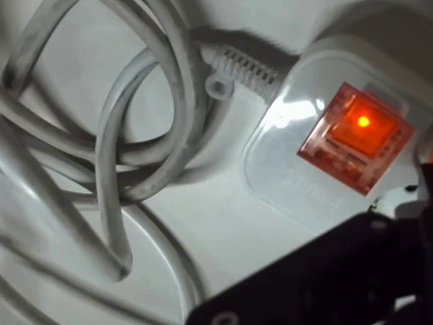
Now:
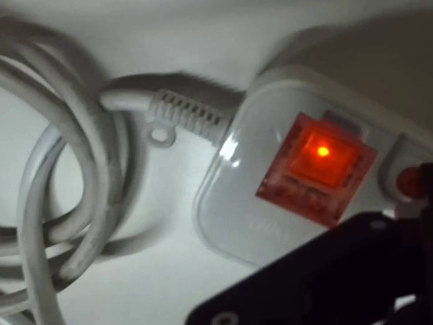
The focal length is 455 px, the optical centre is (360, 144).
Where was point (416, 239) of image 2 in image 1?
on the gripper
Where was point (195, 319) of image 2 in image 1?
on the gripper
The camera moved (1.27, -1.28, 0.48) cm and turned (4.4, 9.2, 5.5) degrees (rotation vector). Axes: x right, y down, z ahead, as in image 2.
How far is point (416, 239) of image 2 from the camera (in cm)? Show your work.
In image 1: it moves with the camera, so can't triangulate
Estimated depth: about 12.5 cm
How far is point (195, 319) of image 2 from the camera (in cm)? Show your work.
In image 1: it moves with the camera, so can't triangulate
Estimated depth: about 8.5 cm
